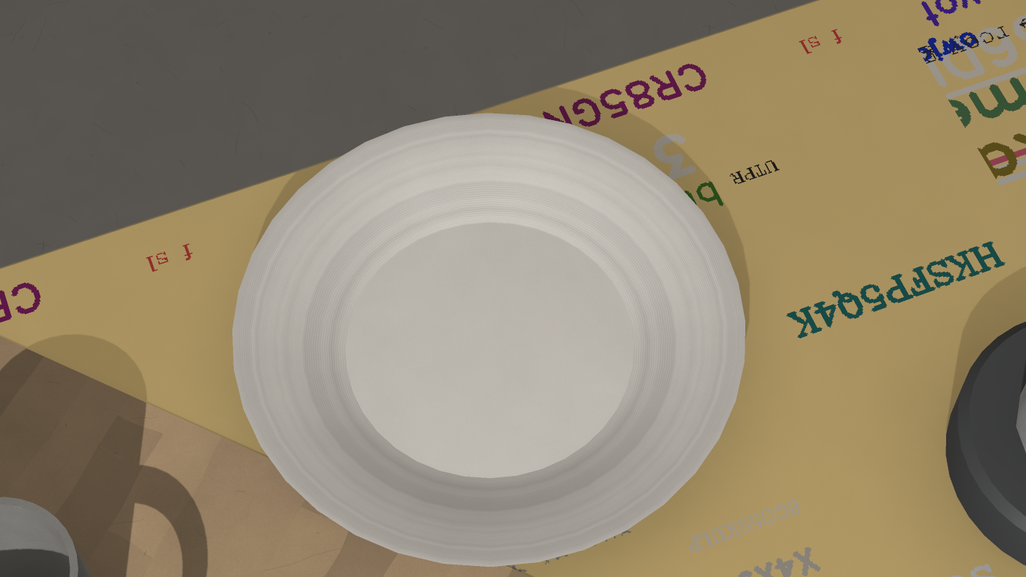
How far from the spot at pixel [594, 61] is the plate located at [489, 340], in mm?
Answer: 1145mm
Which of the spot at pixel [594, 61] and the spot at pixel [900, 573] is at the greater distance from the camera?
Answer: the spot at pixel [594, 61]
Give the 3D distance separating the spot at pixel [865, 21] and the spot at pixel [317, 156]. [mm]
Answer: 1039mm
